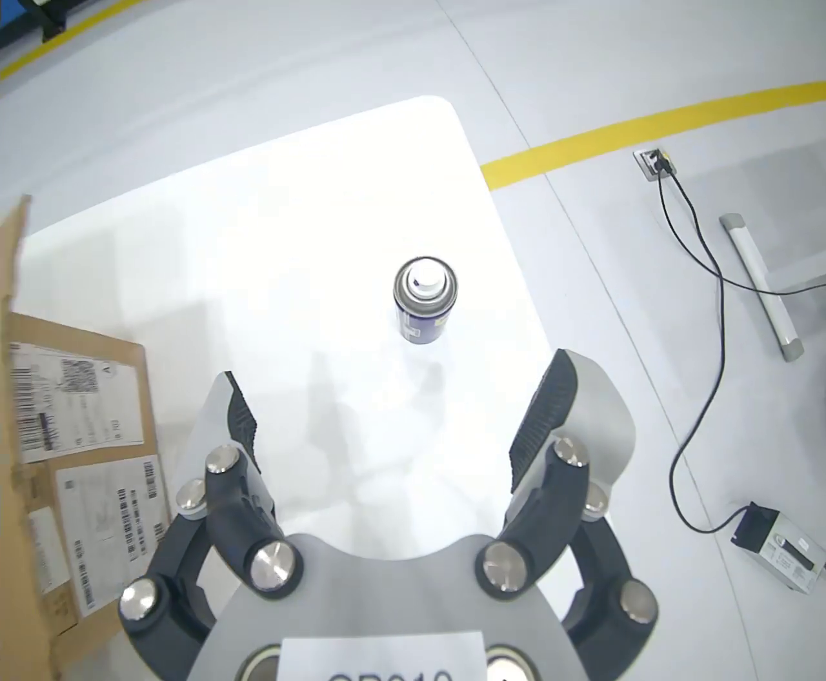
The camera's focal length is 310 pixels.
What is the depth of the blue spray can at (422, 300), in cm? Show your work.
True size ≈ 4.2 cm
Edge pixels: (393, 300), (455, 300)
Size in the image = 455 - 393 = 62 px
Distance from the camera = focal length · true size / size in the image = 310 · 4.2 / 62 = 21.0 cm
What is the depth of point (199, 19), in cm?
116.9
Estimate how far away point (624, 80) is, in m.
1.064
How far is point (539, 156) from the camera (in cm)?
100.2
